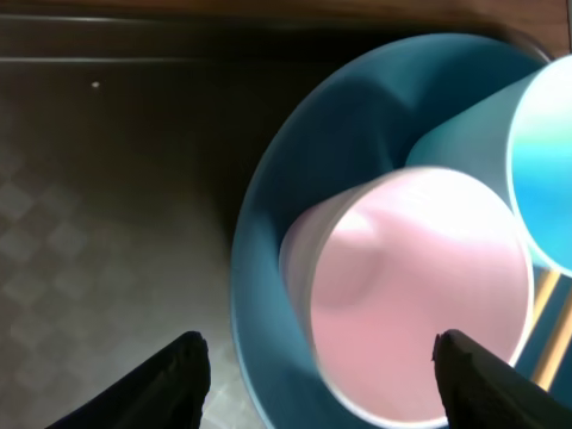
axial distance tip to the small light blue cup: 9.3 cm
sensor-to-round blue plate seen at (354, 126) distance: 18.2 cm
lateral gap from the fingertips to the small light blue cup: 10.5 cm right
the round blue plate lateral offset relative to the gripper: 1.7 cm right
the round blue plate up/down offset (gripper frame): 2.9 cm up
